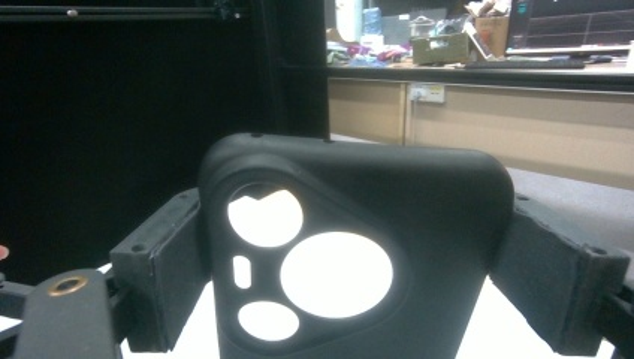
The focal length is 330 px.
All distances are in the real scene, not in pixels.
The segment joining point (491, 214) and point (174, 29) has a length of 1.383 m.
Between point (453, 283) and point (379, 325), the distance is 0.023 m.
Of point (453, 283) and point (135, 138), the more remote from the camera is point (135, 138).
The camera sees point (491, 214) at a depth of 0.082 m.
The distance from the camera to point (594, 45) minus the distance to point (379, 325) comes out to 1.318 m.
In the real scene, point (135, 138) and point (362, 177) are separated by 1.258 m, point to point.
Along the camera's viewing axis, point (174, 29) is 1.203 m out.
